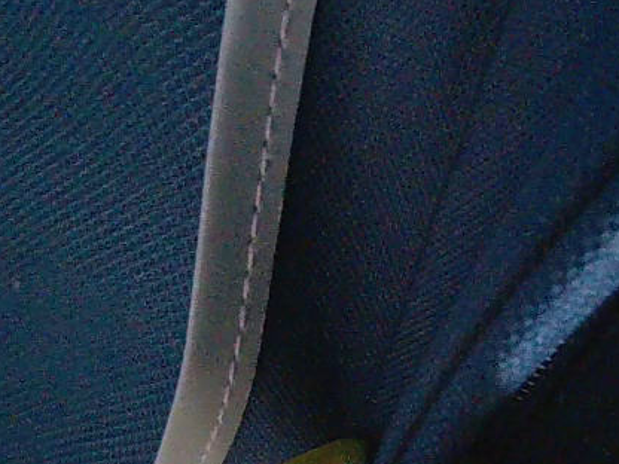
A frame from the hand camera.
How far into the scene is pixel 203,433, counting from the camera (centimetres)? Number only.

10.8

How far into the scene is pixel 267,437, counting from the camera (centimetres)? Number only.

10.4

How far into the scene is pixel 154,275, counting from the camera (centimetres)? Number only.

10.0

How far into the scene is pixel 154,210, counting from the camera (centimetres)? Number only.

9.8

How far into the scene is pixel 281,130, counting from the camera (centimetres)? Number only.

8.8

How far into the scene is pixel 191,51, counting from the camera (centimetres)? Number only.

8.8

